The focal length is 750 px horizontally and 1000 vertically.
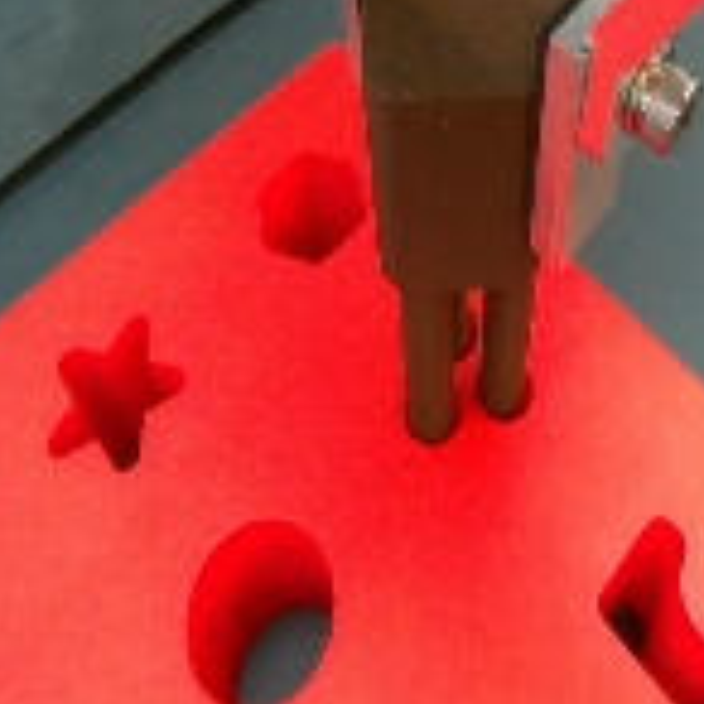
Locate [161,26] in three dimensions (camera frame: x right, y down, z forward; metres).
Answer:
(-0.086, -0.111, 0.344)

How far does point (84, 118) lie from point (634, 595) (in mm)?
271

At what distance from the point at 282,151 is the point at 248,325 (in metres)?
0.05

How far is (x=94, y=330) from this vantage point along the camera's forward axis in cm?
22.6

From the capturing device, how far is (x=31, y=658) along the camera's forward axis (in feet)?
0.62

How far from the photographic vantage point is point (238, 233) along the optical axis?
235mm

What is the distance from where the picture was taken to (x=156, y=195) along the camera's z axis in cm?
24.6

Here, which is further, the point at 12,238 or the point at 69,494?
the point at 12,238

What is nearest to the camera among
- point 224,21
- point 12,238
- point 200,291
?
point 200,291

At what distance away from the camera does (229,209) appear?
0.786ft

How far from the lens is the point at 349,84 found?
0.846ft

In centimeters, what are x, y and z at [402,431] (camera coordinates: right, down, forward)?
(1.4, 1.6, 20.0)

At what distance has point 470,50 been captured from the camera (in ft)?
0.39

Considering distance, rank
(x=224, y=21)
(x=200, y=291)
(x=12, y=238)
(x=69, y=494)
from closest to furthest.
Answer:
(x=69, y=494)
(x=200, y=291)
(x=12, y=238)
(x=224, y=21)

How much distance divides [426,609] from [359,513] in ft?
0.08

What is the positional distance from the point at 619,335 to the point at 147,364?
0.14 meters

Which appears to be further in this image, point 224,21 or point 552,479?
point 224,21

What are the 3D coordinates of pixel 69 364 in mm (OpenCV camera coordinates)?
(-80, 2, 225)

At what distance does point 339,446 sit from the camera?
0.658 ft

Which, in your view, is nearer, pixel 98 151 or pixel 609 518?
pixel 609 518

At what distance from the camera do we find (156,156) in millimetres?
326

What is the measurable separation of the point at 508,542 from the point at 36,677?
11.3 centimetres

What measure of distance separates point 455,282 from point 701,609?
0.09 metres
